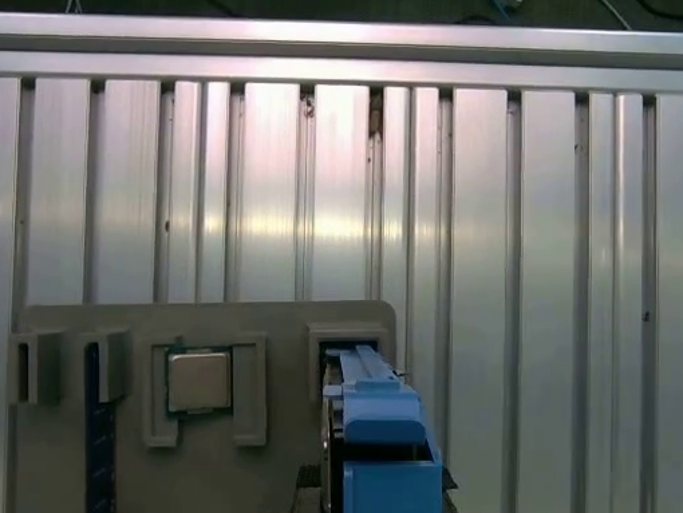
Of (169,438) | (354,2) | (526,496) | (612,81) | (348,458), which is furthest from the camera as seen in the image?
(354,2)

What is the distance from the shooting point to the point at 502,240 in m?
0.307

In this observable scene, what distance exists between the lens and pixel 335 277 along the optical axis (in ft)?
0.989

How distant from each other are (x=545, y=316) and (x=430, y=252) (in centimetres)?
7.6

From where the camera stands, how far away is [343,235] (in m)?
0.304

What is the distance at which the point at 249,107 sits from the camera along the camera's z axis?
1.012 feet

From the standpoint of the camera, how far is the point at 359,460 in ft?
0.377

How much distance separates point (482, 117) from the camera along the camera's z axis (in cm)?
31.2

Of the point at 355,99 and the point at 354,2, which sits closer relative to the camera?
the point at 355,99

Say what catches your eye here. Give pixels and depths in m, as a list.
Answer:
- disk [382,493]: 0.110 m

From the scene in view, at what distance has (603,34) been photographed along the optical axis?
12.45 inches

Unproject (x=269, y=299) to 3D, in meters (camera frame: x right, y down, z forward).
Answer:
(-0.040, 0.024, 0.299)

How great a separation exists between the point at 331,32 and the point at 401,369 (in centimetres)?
19.7

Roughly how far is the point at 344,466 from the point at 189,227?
0.217 m

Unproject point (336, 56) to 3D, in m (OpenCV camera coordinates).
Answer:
(-0.003, -0.116, 0.316)

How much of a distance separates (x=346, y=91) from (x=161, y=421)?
0.210 metres

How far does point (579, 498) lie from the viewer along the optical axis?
11.70 inches

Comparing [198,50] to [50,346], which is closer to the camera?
[50,346]
